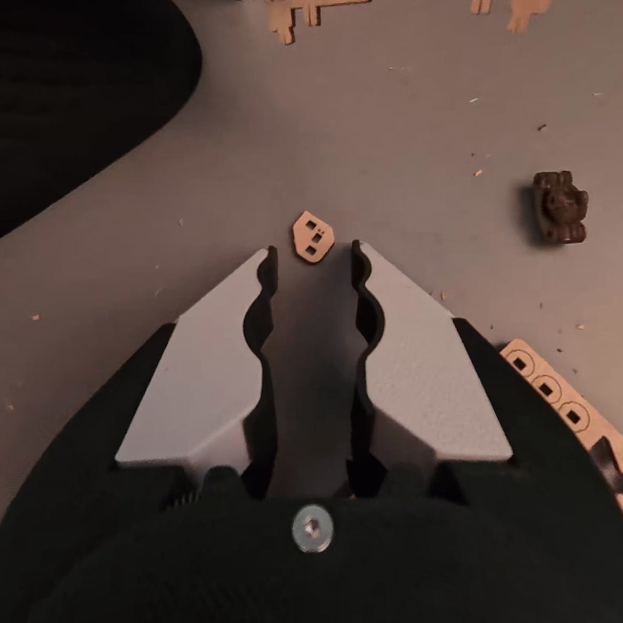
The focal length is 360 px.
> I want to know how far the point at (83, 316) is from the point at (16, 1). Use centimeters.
Close to 16.6 cm.
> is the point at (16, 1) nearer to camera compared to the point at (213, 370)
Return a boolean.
False
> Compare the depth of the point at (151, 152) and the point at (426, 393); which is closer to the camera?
The point at (426, 393) sits closer.
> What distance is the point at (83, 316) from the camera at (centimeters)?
That's 15.8 cm.
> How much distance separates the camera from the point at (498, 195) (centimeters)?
15.3 cm, roughly.
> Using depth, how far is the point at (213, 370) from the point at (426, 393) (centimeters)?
They're about 4.6 cm apart.
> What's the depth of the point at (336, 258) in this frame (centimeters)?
Depth: 15.4 cm.
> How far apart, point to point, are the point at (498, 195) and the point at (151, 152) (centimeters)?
About 16.5 cm, straight-line.
